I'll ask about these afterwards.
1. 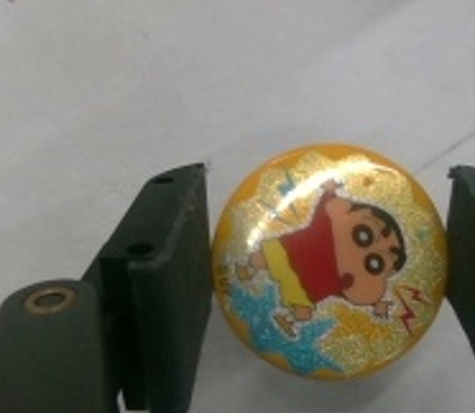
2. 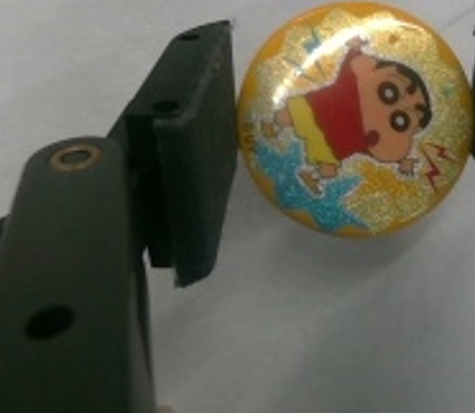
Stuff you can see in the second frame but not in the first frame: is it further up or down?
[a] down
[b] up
[a] down
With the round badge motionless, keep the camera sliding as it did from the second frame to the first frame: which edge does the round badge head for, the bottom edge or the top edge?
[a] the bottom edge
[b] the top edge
[a] the bottom edge
